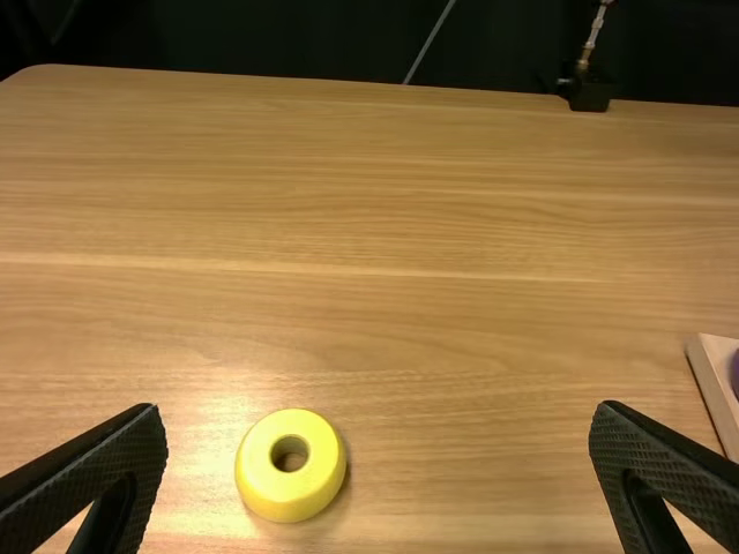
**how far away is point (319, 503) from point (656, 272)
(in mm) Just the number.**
289

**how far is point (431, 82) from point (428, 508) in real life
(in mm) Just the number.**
543

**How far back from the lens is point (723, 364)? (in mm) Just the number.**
245

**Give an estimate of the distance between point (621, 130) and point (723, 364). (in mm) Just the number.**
355

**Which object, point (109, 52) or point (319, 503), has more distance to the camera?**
point (109, 52)

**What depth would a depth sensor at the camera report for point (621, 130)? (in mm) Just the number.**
512

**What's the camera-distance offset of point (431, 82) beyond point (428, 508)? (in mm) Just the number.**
402

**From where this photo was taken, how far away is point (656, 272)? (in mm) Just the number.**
330

